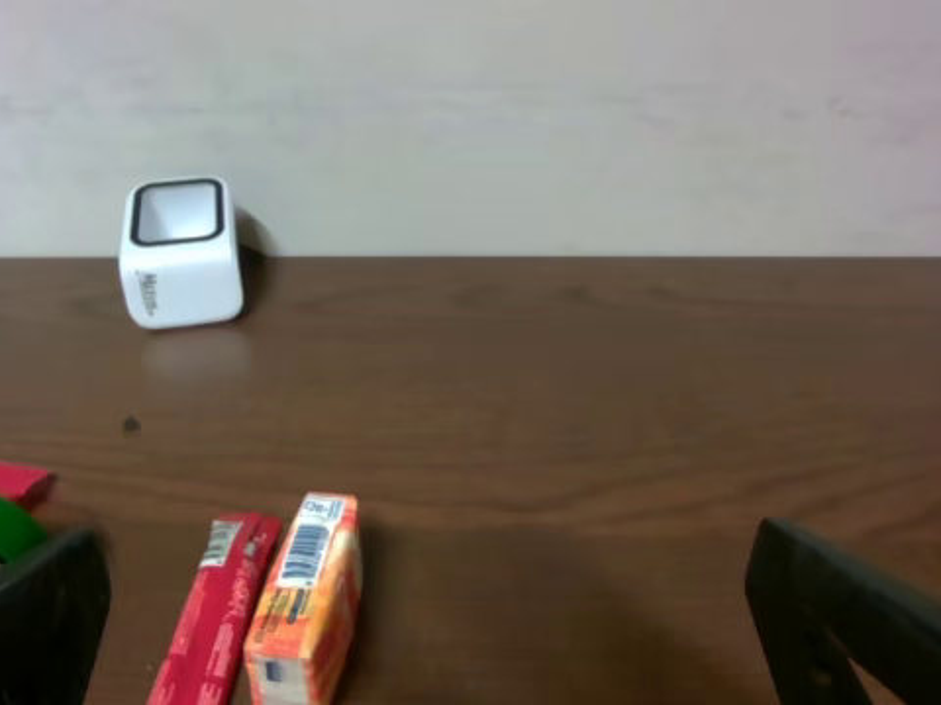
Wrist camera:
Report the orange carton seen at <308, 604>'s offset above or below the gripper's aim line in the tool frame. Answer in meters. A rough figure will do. down by 0.10 m
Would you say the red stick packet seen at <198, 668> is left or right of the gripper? left
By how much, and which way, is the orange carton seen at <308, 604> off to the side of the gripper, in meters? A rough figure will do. left by 0.04 m
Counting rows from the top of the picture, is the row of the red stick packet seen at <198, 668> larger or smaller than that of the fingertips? larger
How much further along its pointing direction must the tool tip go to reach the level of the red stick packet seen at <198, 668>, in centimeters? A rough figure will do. 10 cm
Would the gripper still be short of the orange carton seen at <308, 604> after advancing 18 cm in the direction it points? no
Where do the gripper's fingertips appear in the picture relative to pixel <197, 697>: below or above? above
